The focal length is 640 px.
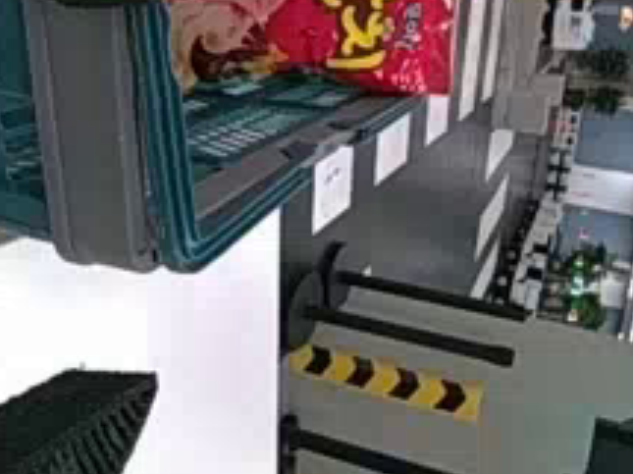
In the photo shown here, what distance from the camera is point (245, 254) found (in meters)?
0.591

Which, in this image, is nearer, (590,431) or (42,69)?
(42,69)

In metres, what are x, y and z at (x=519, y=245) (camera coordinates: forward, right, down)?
(10.165, 3.324, 0.147)

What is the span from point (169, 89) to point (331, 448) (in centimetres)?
173.6

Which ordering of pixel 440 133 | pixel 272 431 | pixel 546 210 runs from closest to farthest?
pixel 272 431 < pixel 440 133 < pixel 546 210

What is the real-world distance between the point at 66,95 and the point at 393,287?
9.055ft

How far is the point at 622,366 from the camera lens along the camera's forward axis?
8.879 feet

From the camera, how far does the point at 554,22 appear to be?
811.0 centimetres

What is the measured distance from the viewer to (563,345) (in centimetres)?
285.5

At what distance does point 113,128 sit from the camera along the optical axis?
192 millimetres

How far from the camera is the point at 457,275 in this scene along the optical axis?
6.320m

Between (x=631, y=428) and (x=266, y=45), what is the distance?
1.616 metres

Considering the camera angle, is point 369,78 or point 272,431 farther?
point 272,431

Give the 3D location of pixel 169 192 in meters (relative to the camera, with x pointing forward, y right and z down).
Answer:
(0.199, -0.044, -0.014)

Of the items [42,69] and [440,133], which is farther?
[440,133]

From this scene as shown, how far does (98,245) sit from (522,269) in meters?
9.683

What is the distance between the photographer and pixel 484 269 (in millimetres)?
7975

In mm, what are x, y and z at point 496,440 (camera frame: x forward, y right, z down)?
(2490, 706, 794)

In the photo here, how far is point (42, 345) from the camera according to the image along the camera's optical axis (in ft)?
1.287

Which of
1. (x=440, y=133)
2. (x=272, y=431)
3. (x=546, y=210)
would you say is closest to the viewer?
(x=272, y=431)

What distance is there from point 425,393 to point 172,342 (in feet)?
7.056

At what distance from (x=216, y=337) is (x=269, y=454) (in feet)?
0.742

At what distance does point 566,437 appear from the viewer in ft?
7.752
